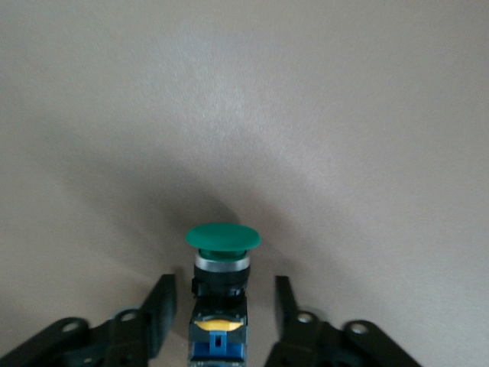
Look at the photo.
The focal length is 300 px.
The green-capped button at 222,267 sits 2.4 cm from the gripper's fingertips.
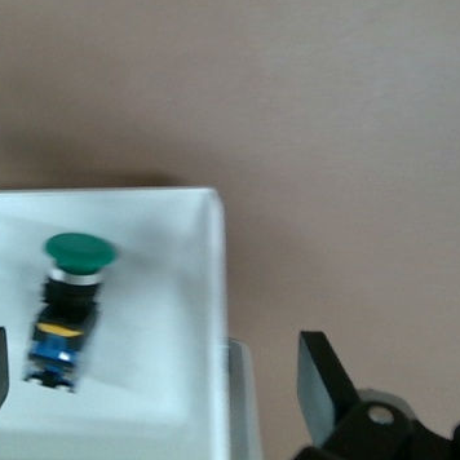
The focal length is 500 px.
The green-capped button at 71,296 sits 12.7 cm from the gripper's fingertips.
